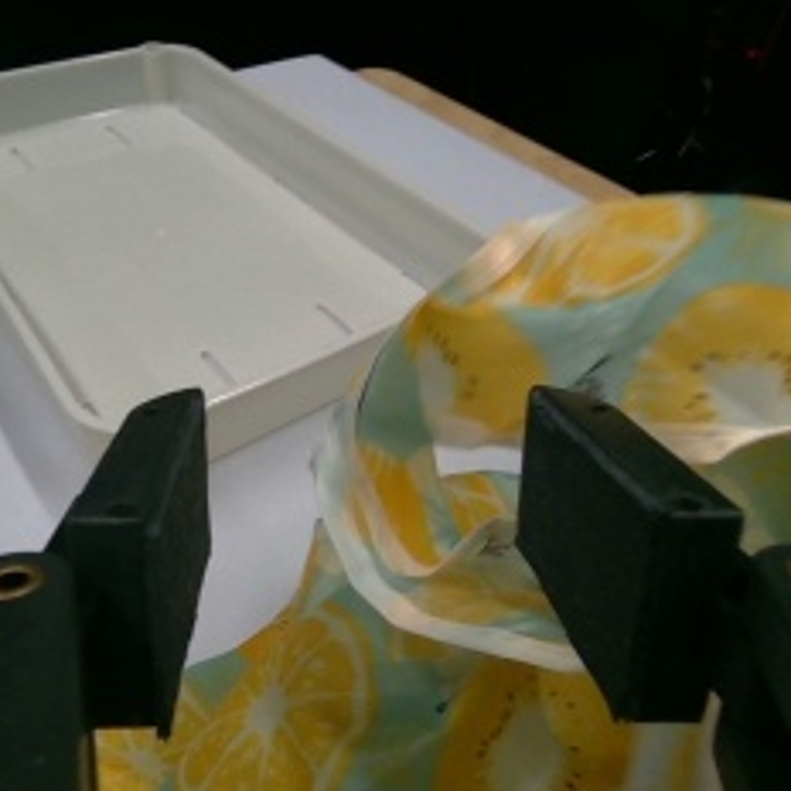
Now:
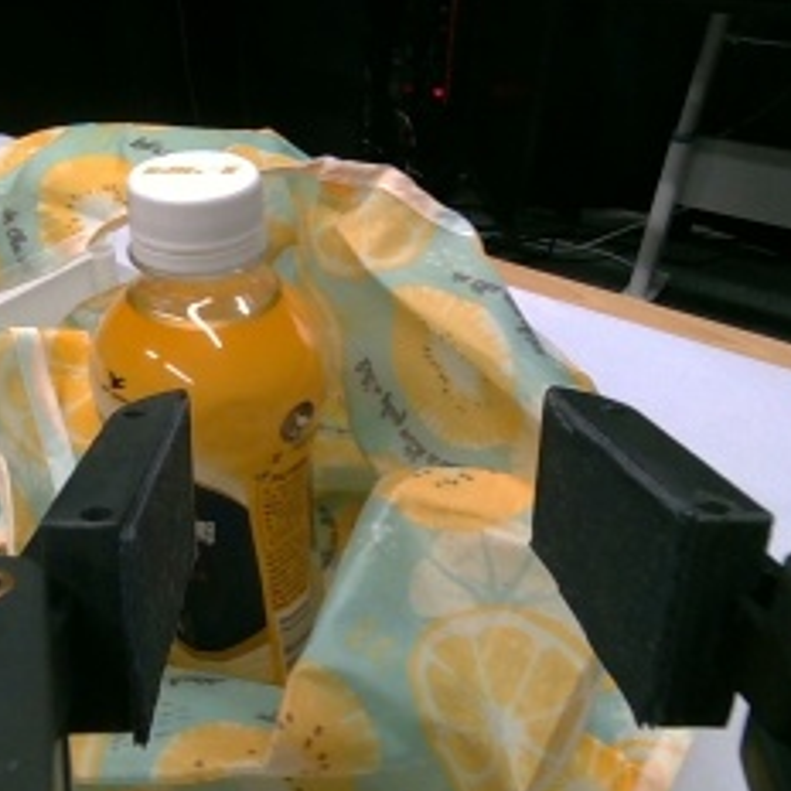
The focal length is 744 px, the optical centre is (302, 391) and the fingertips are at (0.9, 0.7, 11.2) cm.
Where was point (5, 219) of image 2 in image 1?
[592, 368]
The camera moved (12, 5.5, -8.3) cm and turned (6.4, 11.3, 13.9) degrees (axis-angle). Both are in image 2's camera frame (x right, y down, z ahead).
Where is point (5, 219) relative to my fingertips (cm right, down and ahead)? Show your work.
In image 1: (592, 368)
Lens distortion: small
With the camera's turn undone = (592, 368) rotated by (-6.4, -11.3, -13.9) degrees = (431, 402)
Parallax in x = 431 - 5 = 426 px
Pixels from centre = 431 - 302 = 129 px
Depth = (focal length × move right - pixels from centre × move ahead) / parallax = (744 × 12 - 129 × (-8.3)) / 426 = (8928 - (-1070.7)) / 426 = 9998.7 / 426 = 23.5 cm
Right of the camera = (x - centre x) × depth / focal length = (5 - 302) × 23.5 / 744 = -9.4 cm
Down from the camera = (y - centre y) × depth / focal length = (219 - 391) × 23.5 / 744 = -5.4 cm
Offset = (right, down, depth) - fingertips = (-9.4, -5.4, 23.5) - (0.9, 0.7, 11.2) = (-10.3, -6.1, 12.3) cm
Between the fingers? no
